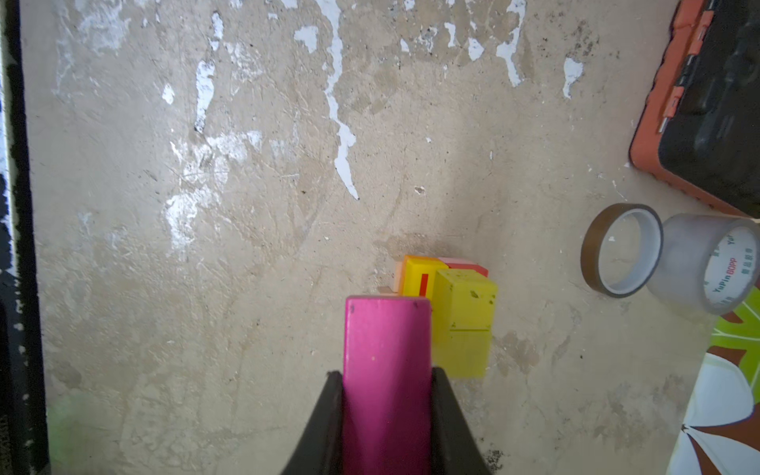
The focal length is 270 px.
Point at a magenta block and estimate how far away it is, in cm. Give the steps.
Position in the image: (386, 347)
Edges: (343, 385), (430, 386)
Apparent size = √((430 - 343)² + (386 - 385)²) = 87 px
Physical size ≈ 2.7 cm
Distance = focal length · physical size / apparent size = 270 · 2.7 / 87 = 8.4 cm
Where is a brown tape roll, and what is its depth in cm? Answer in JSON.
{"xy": [626, 287], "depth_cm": 28.4}
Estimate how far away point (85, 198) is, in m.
0.17
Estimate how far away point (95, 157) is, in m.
0.17
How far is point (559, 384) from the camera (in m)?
0.30
